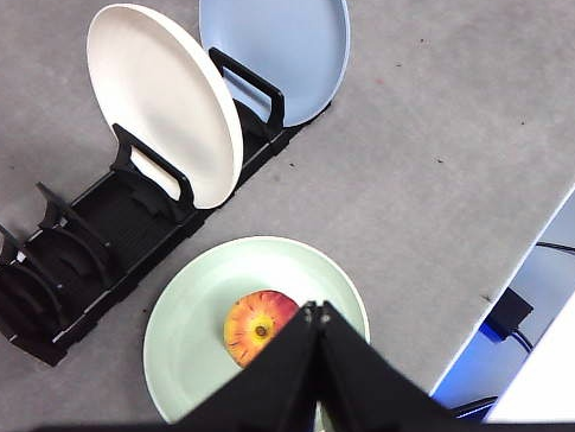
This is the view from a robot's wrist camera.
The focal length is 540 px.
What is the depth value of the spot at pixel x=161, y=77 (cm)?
Depth: 51.2 centimetres.
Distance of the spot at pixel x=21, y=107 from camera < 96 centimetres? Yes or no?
Yes.
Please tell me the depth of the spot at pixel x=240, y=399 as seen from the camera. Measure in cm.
Roughly 8.6 centimetres.
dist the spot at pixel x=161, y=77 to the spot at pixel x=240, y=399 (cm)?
Approximately 46.8 centimetres.
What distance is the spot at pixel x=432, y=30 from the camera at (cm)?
Roughly 67.8 centimetres from the viewpoint.
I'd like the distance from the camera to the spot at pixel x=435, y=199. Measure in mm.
563 millimetres, roughly.
